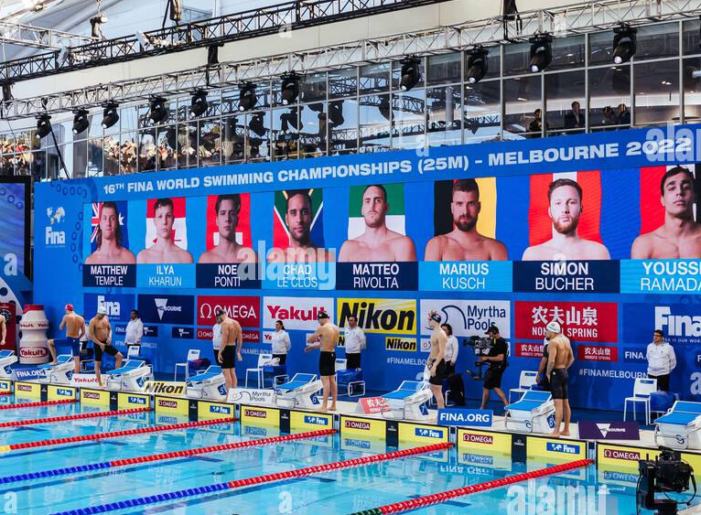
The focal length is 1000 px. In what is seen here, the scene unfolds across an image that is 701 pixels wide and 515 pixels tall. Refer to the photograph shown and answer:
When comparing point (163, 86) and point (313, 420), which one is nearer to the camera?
point (313, 420)

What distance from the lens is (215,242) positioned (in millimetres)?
18914

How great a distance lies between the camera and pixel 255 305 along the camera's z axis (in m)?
18.2

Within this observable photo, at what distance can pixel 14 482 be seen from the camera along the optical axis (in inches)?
359

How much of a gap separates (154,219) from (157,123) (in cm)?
192

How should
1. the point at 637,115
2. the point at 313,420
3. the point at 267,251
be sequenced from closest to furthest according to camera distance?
the point at 313,420 → the point at 637,115 → the point at 267,251

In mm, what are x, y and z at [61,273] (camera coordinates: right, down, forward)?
(-6290, 334, 21543)

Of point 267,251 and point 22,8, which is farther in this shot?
point 22,8

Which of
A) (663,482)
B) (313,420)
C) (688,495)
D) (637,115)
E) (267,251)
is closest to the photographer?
(663,482)

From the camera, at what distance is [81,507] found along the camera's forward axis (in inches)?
325

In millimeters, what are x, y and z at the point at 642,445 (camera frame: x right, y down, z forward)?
(2951, 1903, 10283)

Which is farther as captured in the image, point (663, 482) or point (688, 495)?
point (688, 495)

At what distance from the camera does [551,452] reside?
10.8 metres

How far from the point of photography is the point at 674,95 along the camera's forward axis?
1463cm

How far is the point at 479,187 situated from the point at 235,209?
16.5 ft

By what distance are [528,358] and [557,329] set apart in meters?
3.60

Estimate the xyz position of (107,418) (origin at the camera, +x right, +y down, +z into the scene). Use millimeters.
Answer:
(-3299, 2186, 13379)

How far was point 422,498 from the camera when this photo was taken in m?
8.77

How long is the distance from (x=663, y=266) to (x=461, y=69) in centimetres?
488

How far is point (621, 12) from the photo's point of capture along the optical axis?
1446cm

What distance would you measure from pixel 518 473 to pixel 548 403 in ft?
5.71

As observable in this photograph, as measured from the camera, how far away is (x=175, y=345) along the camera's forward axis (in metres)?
19.4

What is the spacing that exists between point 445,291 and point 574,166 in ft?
9.00
